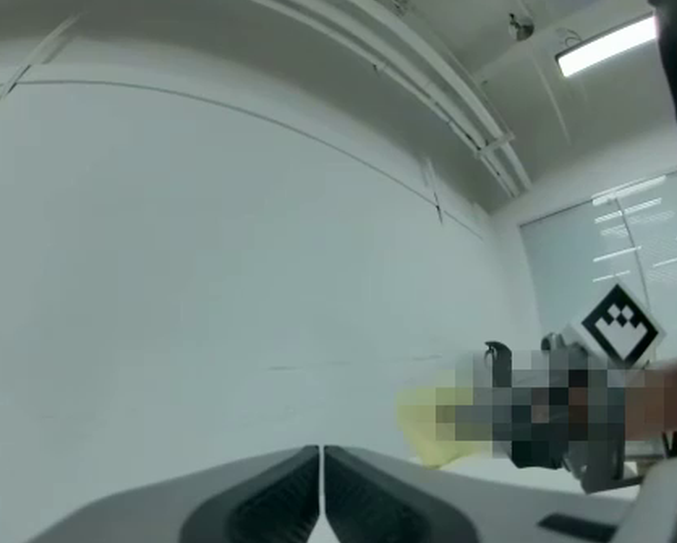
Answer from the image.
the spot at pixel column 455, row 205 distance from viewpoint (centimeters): 216.4
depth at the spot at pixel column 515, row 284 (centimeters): 239.2
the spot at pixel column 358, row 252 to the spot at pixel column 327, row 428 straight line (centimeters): 76.2
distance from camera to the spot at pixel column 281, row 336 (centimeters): 77.1
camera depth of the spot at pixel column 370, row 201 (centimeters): 133.3
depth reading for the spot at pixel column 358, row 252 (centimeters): 113.5
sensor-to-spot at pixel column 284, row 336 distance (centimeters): 77.8
